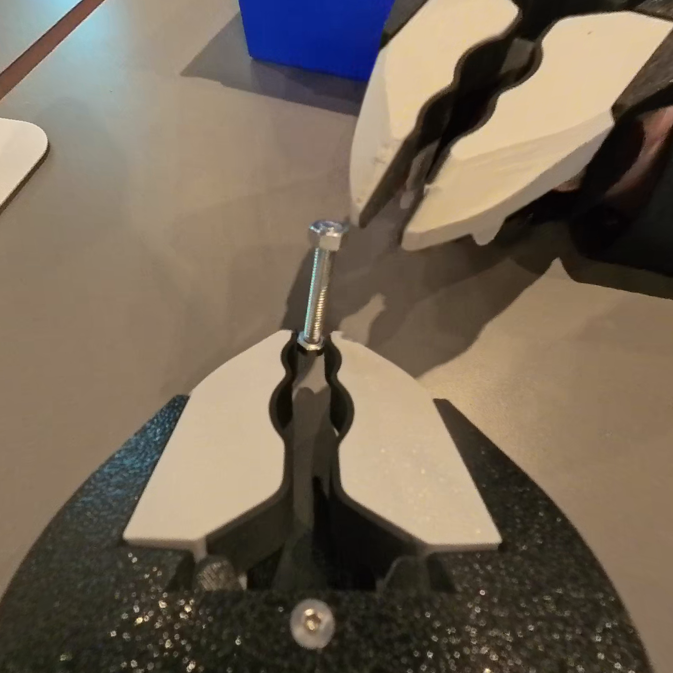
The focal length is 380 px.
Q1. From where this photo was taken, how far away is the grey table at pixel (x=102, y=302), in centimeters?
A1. 18.2 centimeters

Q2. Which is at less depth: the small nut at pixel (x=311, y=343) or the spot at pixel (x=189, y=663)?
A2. The spot at pixel (x=189, y=663)

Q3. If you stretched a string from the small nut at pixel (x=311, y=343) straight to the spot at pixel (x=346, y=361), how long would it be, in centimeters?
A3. 2.1 centimeters

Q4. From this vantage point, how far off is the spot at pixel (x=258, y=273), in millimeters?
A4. 199 millimeters

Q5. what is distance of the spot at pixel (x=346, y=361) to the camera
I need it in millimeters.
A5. 110 millimeters

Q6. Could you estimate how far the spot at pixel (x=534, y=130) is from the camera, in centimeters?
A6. 9.9 centimeters

